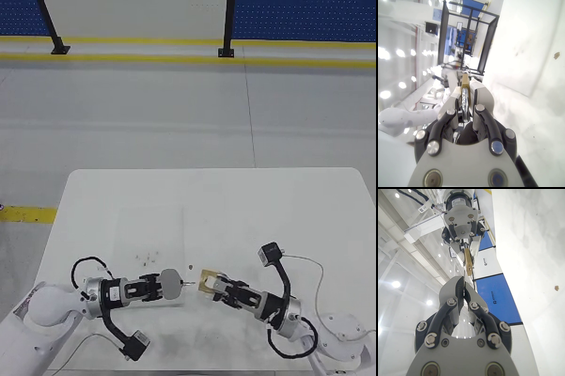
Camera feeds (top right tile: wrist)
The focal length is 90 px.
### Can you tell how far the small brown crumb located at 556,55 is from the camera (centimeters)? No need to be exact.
about 16 centimeters

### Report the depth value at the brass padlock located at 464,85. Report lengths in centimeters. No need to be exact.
about 11 centimeters

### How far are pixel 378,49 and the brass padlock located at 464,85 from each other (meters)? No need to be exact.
about 4.89 meters

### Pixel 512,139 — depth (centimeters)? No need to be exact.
about 7 centimeters

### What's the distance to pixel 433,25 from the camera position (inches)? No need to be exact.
about 132 inches

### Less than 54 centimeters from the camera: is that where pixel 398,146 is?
yes

